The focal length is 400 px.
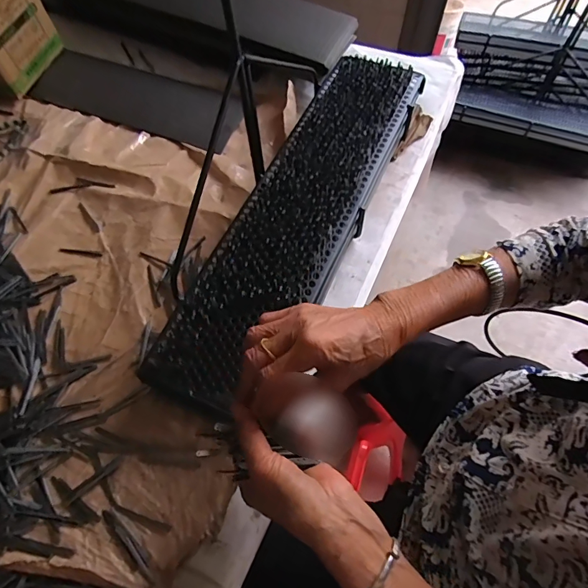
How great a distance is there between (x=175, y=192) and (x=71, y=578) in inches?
19.28

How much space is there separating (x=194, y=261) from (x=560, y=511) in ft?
1.572

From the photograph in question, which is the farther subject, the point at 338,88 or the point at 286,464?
the point at 338,88

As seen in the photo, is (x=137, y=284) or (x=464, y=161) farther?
(x=464, y=161)

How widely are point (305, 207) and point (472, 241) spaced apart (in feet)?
3.234

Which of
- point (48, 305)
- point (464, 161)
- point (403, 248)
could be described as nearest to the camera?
point (48, 305)

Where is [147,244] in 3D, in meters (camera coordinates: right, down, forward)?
(-0.210, -0.071, 0.572)

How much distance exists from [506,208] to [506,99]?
43.7 centimetres

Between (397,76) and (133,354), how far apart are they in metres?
0.572

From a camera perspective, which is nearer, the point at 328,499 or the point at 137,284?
the point at 328,499

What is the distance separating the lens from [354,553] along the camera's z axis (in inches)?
11.01

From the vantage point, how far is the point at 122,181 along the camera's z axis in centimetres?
62.7

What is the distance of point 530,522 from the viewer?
306 millimetres

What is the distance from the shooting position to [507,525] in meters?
0.323

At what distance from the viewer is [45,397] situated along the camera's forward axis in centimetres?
47.6

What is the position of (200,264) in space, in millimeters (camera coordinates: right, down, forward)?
(-131, -42, 562)

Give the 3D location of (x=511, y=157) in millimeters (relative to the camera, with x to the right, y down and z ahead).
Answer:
(773, -486, 1415)

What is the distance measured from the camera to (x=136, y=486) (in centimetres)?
43.1

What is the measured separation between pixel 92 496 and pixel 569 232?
1.808 feet

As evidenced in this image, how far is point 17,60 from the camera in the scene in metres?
0.708

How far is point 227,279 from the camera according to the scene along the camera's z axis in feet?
1.502

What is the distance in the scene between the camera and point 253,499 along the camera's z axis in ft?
1.086

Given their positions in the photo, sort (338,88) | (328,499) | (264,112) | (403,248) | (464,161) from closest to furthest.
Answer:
(328,499) < (338,88) < (264,112) < (403,248) < (464,161)
